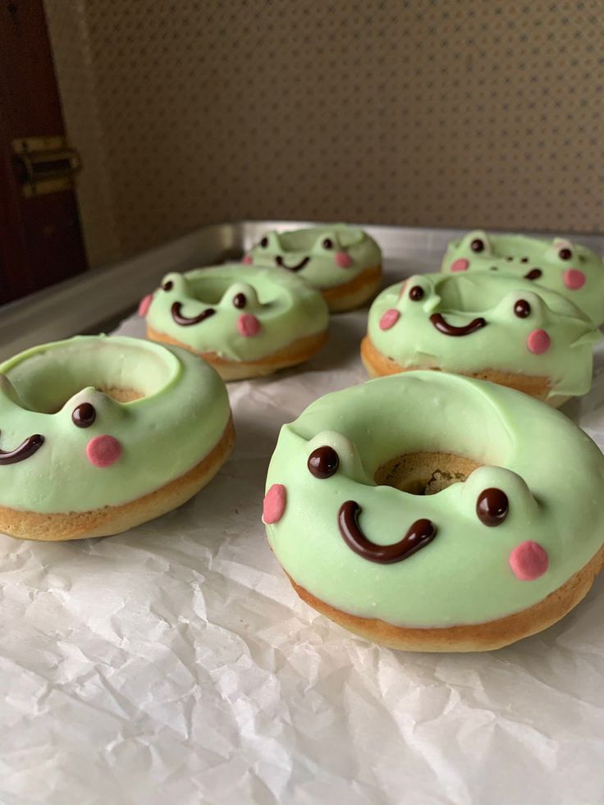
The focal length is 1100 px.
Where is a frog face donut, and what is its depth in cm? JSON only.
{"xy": [482, 333], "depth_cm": 41.0}
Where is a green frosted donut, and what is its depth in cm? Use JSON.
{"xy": [236, 313], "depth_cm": 45.4}
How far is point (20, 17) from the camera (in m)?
0.527
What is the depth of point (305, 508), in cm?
32.2
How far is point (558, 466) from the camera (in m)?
0.324
